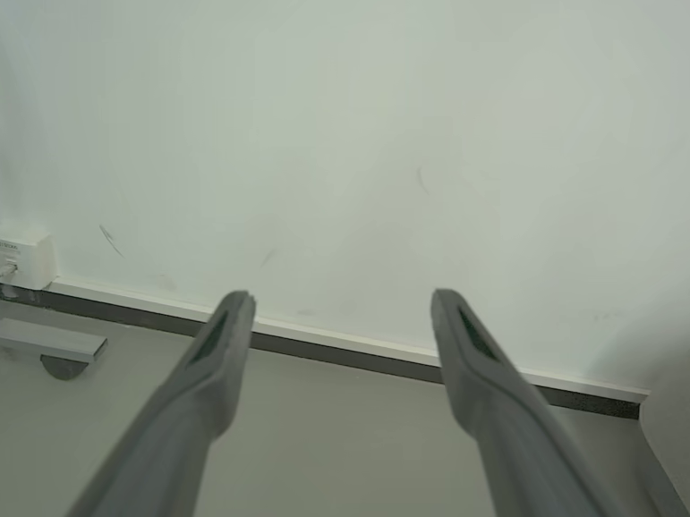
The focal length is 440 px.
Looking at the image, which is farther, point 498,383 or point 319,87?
point 319,87

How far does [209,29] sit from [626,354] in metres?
0.820

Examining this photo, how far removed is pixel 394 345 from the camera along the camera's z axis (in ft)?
2.487

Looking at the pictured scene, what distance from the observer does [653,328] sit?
28.29 inches

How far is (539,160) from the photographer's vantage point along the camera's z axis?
599 millimetres

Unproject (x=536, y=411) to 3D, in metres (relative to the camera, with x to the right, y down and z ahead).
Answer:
(0.031, 0.025, 0.071)

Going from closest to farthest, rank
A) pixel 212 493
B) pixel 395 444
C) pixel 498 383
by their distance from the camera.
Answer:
pixel 498 383
pixel 212 493
pixel 395 444

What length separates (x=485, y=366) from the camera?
82 mm

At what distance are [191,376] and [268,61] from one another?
21.75 inches

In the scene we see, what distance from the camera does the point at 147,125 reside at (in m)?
0.601

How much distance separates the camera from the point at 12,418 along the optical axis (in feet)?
1.864

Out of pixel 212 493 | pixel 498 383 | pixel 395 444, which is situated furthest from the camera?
pixel 395 444

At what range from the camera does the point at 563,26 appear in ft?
1.712

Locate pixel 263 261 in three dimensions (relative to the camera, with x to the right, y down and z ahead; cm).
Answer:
(-13.1, 0.6, 69.5)

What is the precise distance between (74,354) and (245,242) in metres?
0.293

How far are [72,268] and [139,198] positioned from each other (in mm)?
198

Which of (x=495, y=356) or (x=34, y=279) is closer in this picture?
(x=495, y=356)

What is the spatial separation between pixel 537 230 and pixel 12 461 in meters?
0.779

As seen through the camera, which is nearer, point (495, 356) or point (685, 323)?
point (495, 356)

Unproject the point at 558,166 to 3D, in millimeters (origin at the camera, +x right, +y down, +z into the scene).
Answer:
(291, -125, 601)

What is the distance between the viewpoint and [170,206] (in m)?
0.657

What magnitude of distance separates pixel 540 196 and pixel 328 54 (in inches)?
13.71

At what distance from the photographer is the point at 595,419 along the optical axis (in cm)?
78.2
